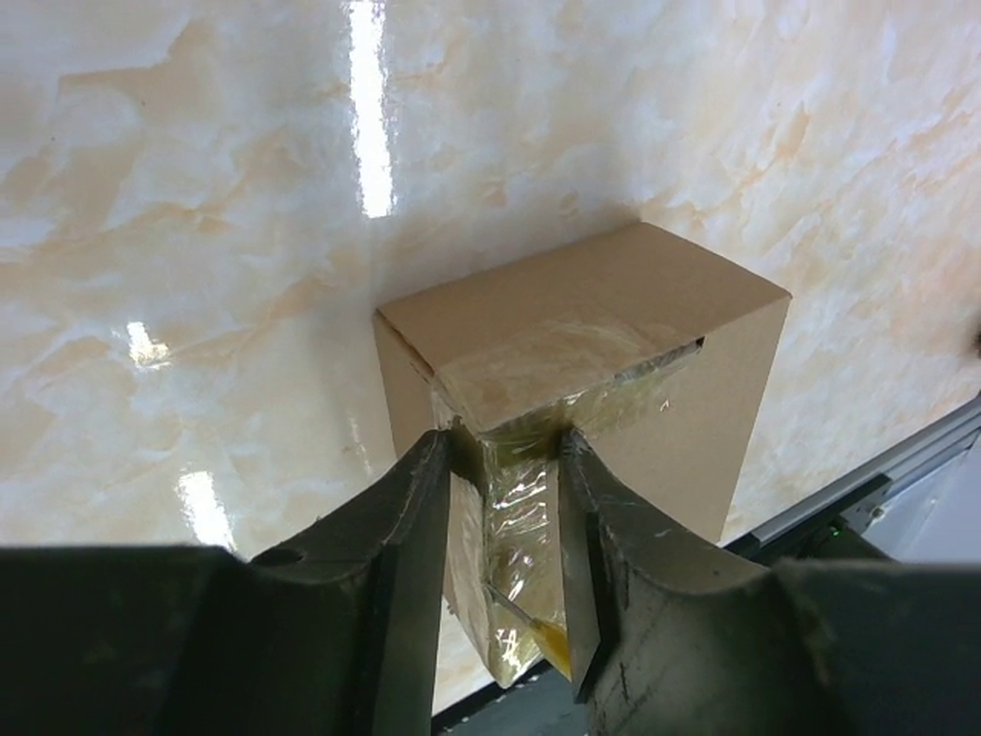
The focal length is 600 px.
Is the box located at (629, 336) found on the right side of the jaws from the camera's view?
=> yes
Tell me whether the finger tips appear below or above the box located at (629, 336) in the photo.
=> In the photo, the finger tips are below the box located at (629, 336).
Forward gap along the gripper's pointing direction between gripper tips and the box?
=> About 0.9 in, forward only.
